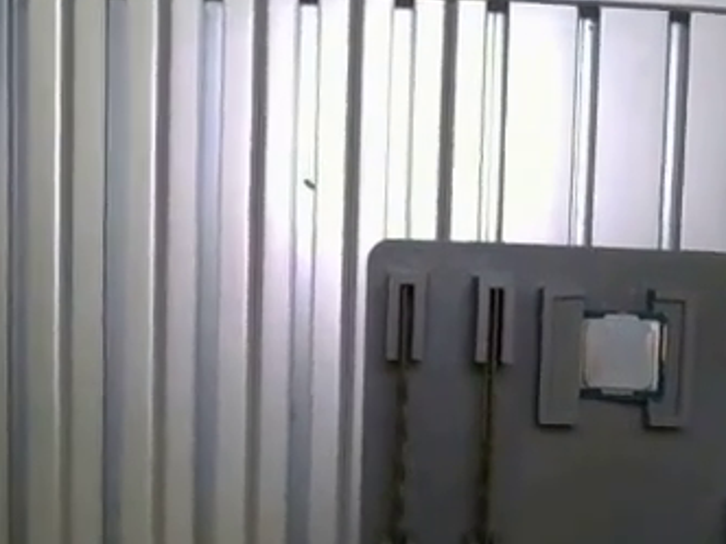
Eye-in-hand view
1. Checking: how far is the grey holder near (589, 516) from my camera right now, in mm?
I'd estimate 357 millimeters.
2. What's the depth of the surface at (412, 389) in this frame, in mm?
It's 361 millimeters away.
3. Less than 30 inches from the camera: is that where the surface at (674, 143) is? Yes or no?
Yes
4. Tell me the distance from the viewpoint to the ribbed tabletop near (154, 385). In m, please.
It's 0.375 meters away.
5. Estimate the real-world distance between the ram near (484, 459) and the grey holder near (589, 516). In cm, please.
The distance is about 5.3 centimeters.
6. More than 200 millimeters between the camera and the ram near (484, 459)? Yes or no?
Yes
